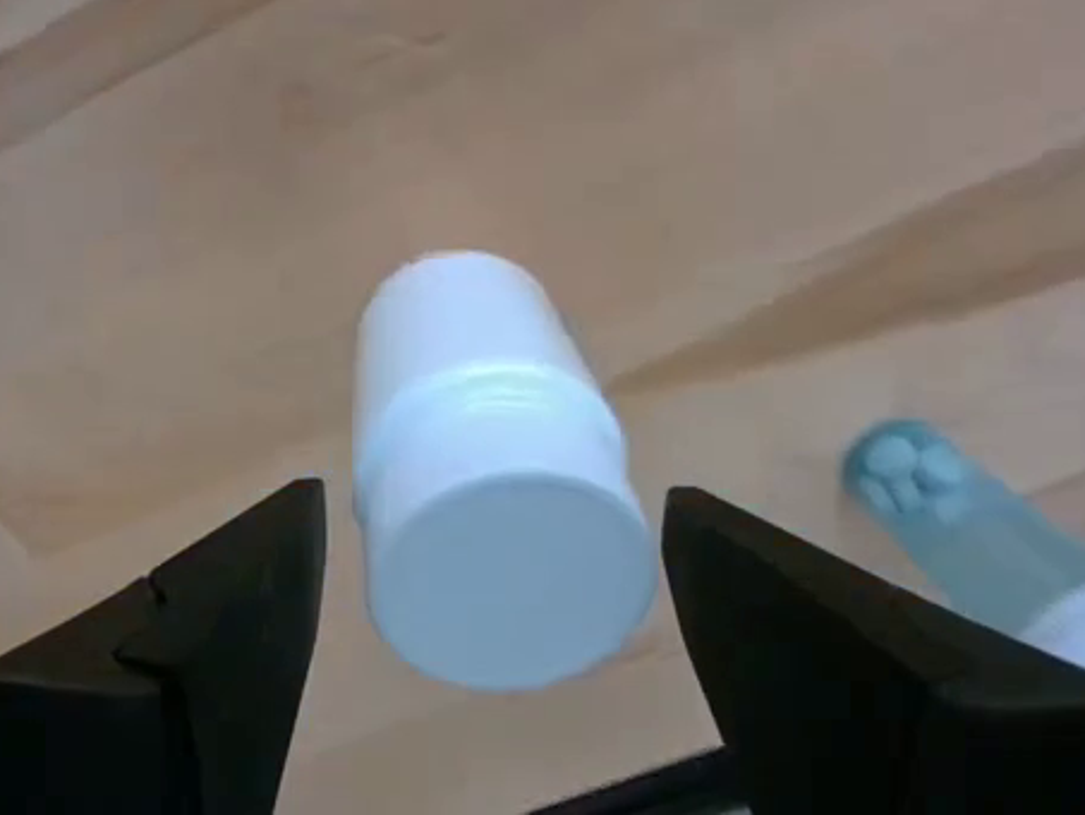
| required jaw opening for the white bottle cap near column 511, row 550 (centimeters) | 3.6 |
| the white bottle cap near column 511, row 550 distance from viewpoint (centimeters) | 9.6 |
